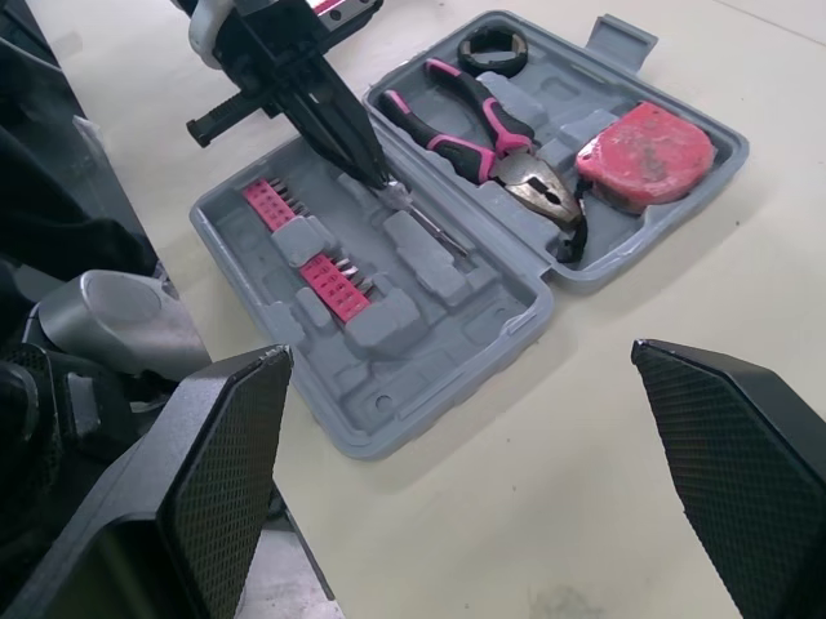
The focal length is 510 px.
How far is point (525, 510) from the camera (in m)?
0.21
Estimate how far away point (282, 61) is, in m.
0.25
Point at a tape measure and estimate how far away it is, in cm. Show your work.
Location: (642, 139)
Opposite edges: (601, 197), (691, 124)
Size in the image = √((691 − 601)² + (197 − 124)²) = 116 px
Actual size ≈ 5.9 cm
Distance from the camera = focal length × actual size / size in the image = 510 × 5.9 / 116 = 25.9 cm
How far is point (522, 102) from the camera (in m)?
0.30
